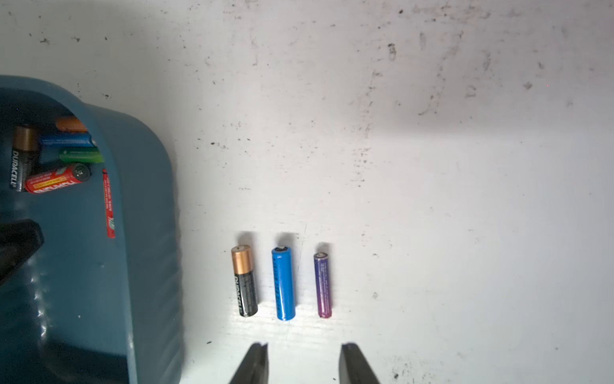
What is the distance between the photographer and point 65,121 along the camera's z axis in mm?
182

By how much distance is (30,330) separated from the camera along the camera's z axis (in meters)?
0.22

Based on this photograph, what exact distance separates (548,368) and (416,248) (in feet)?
0.39

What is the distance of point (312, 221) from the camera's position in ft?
0.61

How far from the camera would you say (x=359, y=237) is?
0.18 meters

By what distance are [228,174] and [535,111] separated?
191 millimetres

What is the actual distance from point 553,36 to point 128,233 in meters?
0.25

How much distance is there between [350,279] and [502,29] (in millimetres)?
166

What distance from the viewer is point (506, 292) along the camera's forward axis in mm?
179

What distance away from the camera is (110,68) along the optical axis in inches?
7.29

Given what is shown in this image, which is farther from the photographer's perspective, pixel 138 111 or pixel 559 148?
pixel 138 111

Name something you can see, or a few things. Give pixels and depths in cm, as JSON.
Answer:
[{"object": "box", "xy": [146, 225], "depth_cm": 15.2}]

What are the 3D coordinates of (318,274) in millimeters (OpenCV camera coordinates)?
(8, 53, 182)

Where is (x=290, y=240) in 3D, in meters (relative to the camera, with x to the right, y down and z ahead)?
(-0.012, 0.033, 0.189)

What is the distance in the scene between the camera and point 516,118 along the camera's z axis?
0.16 m

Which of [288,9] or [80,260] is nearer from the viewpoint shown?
[288,9]

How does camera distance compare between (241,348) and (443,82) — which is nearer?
(443,82)

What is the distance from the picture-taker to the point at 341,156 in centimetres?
17.8
